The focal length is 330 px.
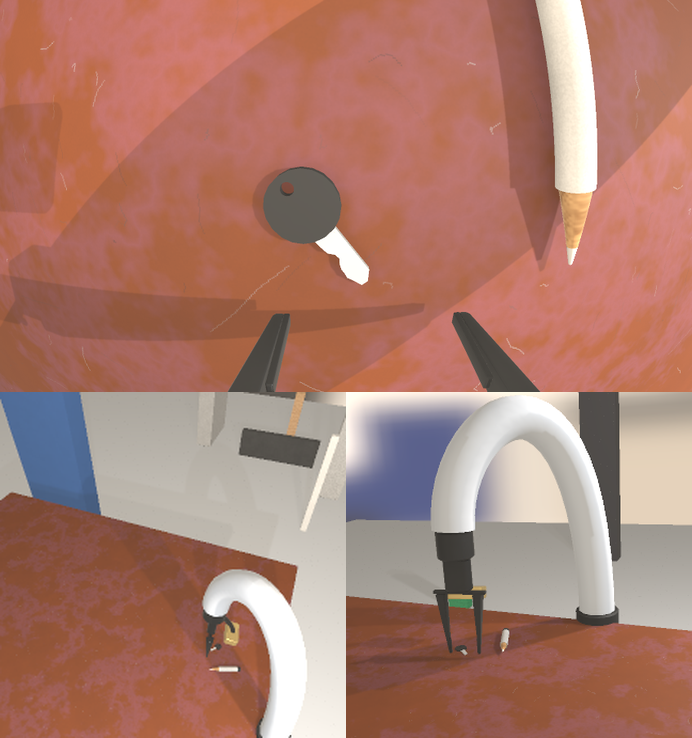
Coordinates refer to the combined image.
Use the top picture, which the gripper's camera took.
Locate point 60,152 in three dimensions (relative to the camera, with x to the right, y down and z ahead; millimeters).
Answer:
(-105, -16, 89)

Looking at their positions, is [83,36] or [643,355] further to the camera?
[643,355]

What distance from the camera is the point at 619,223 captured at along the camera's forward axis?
0.317 ft

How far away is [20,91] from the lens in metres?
0.082

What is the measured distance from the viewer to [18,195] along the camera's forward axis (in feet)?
0.306

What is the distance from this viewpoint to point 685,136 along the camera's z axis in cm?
8.7

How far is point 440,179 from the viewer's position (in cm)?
9.2

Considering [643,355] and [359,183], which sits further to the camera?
[643,355]

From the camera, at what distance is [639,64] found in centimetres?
8.0

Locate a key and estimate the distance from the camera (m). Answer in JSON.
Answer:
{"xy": [312, 217], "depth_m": 0.092}

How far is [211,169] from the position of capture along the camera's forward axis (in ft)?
0.300

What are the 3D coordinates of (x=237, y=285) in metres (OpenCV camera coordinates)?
(-0.036, 0.029, 0.102)

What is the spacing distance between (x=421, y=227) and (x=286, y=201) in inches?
1.57

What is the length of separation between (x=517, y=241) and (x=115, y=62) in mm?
143

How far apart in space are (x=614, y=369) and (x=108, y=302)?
247mm

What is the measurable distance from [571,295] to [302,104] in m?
0.119

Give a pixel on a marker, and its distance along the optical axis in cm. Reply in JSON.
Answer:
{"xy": [571, 112], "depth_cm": 7.5}

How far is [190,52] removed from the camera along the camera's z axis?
0.082m
